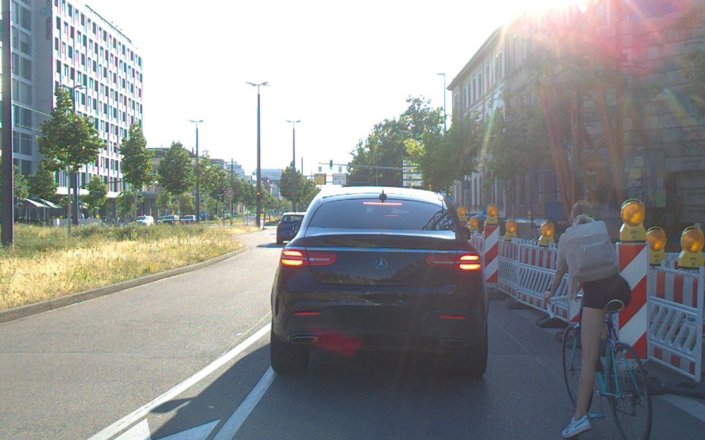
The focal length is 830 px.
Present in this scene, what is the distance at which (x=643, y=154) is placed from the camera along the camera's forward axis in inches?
580

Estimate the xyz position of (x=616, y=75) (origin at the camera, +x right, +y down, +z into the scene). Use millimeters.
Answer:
(4741, -2475, 14705)

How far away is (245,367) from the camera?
27.0 ft

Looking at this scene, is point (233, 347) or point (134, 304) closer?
point (233, 347)

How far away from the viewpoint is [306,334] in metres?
7.09

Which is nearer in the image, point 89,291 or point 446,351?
point 446,351

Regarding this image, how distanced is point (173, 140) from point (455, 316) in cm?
4571

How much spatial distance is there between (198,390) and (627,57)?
12766mm

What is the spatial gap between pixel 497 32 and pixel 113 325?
43.5 metres

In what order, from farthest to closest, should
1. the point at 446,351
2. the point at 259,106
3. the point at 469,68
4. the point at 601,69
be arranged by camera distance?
the point at 259,106, the point at 469,68, the point at 601,69, the point at 446,351

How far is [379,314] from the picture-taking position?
6.93 meters

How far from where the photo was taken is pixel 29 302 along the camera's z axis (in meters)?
12.2

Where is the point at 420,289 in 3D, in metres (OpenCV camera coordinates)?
(0.57, 0.56, 6.99)

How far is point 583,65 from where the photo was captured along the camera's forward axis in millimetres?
15599

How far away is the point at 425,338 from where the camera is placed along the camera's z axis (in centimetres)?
701

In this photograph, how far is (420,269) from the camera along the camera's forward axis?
275 inches

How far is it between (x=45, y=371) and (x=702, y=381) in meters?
5.95

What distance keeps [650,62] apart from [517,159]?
1528 cm

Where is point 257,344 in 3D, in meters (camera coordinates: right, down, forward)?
(-1.07, 1.34, 9.49)

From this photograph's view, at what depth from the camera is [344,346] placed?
25.7 feet

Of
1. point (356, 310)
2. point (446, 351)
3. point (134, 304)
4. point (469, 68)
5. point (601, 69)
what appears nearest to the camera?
point (356, 310)

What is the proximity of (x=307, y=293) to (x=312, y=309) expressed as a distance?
0.44 ft

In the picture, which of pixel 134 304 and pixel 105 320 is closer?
pixel 105 320
